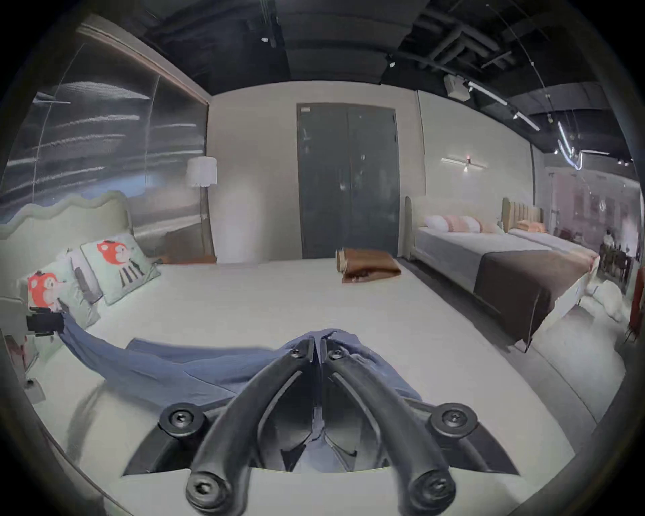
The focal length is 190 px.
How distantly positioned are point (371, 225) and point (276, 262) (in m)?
1.953

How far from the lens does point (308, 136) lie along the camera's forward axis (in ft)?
7.501

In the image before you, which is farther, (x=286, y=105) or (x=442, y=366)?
(x=286, y=105)

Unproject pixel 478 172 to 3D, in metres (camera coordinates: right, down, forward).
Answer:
(2.771, -1.535, 2.430)

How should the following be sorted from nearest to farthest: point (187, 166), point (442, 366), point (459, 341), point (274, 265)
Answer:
point (442, 366)
point (459, 341)
point (274, 265)
point (187, 166)

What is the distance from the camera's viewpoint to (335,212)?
2623 millimetres

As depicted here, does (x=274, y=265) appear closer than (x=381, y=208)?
Yes

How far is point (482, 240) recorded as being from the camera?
165.3 centimetres

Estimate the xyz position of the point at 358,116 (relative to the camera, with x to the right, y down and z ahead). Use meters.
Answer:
(0.518, -2.040, 2.205)

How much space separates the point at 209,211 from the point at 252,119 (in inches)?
59.29

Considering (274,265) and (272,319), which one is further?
(274,265)

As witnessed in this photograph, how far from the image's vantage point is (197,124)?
1.869 metres

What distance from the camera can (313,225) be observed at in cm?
266.1

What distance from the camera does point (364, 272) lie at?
31.61 inches

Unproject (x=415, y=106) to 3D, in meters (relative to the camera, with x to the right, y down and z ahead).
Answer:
(1.460, -2.385, 2.136)

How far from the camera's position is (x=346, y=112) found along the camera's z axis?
2186 millimetres

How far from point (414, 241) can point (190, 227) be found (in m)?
3.026

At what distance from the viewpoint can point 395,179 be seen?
249.9 centimetres

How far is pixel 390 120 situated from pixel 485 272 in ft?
7.918

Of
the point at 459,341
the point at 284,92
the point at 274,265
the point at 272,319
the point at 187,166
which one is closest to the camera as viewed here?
the point at 459,341

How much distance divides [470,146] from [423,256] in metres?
2.342

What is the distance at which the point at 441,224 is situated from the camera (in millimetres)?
2134

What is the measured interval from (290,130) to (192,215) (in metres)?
1.740
